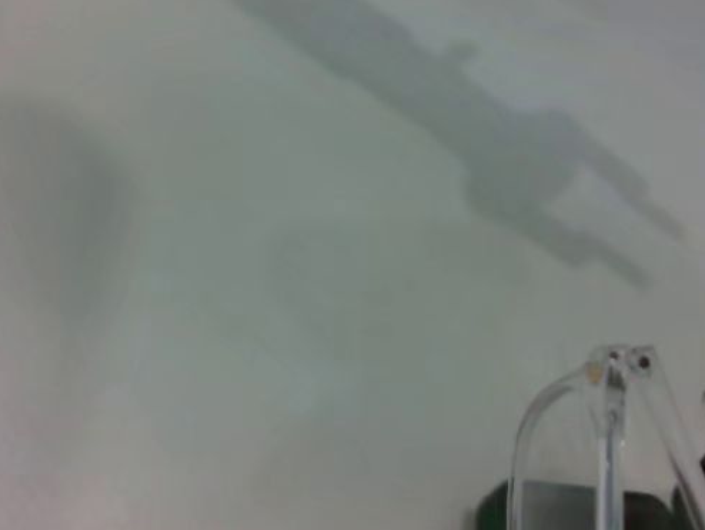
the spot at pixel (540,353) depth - 321 mm
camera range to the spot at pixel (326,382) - 274 mm
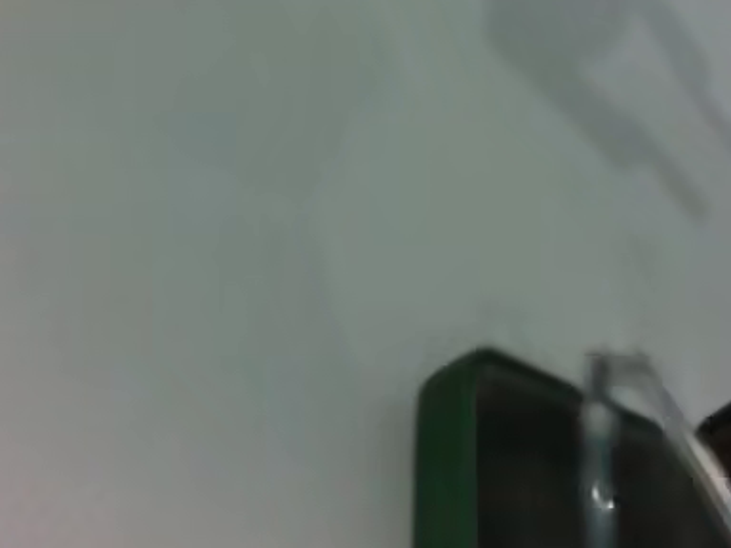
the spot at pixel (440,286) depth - 250 mm
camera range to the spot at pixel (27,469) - 172 mm
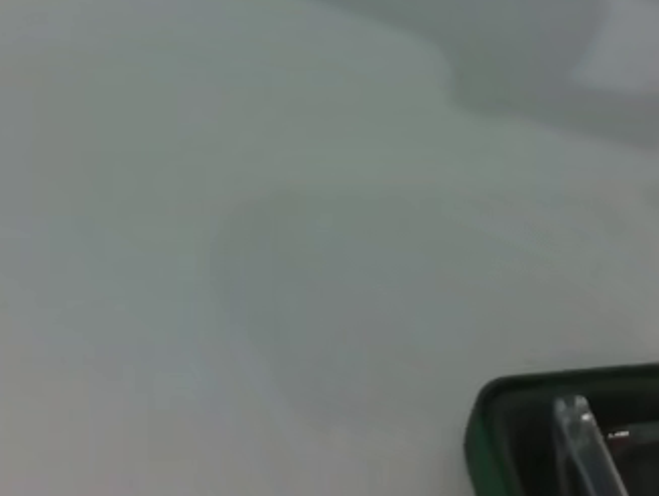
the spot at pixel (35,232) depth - 268 mm
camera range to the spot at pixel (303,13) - 342 mm
